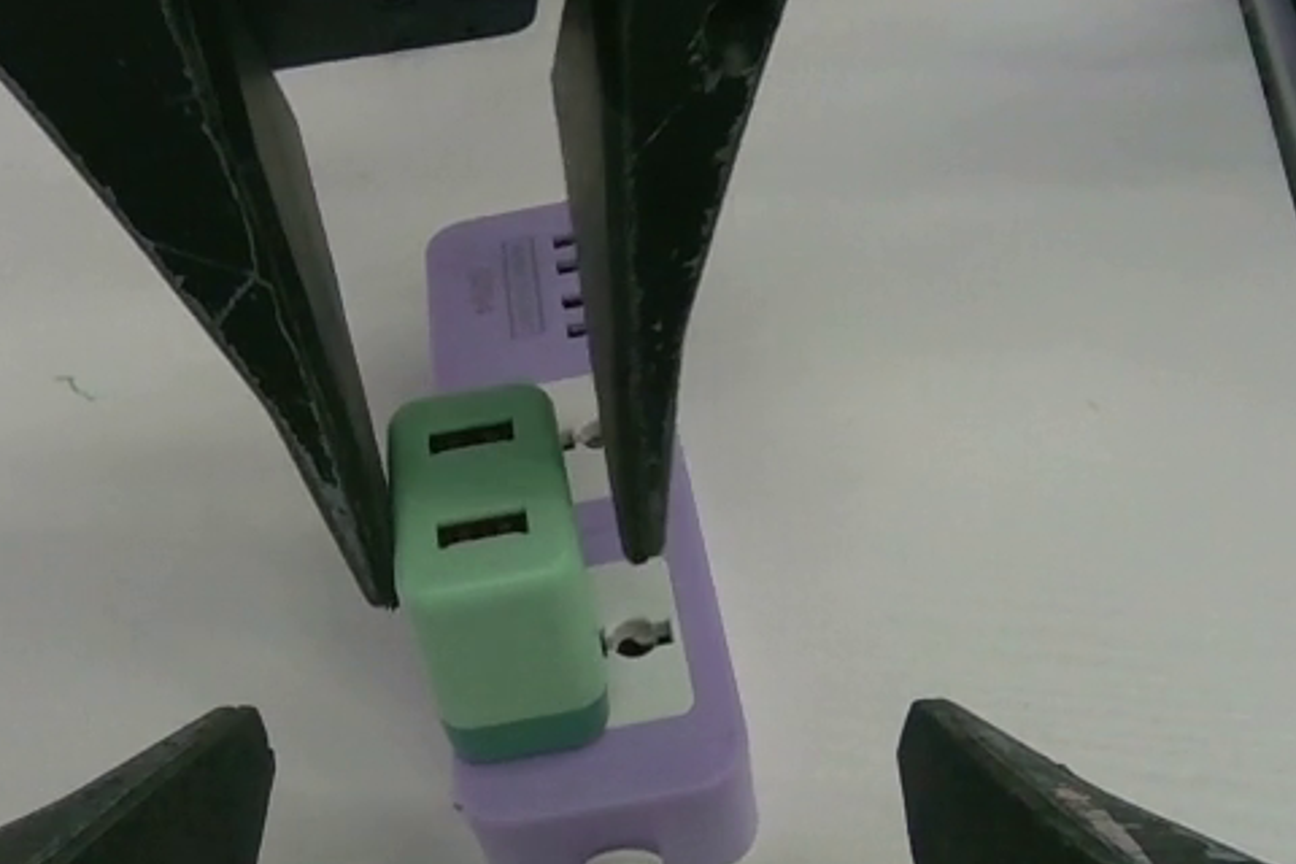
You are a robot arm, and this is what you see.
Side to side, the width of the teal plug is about 25 mm.
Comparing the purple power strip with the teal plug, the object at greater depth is the purple power strip.
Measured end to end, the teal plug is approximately 57 mm.
